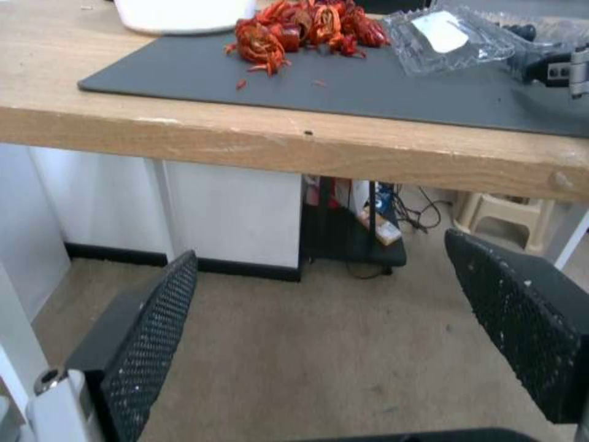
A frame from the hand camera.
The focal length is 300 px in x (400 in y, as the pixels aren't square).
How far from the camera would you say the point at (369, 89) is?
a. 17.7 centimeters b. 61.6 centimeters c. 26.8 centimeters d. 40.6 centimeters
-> c.
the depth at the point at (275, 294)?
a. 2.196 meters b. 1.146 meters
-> b.
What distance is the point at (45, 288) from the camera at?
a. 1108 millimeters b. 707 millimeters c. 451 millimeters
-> a.
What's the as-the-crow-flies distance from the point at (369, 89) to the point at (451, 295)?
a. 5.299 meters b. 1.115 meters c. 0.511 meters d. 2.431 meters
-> b.
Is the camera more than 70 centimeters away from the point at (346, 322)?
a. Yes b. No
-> a.
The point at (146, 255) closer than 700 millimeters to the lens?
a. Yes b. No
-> b.
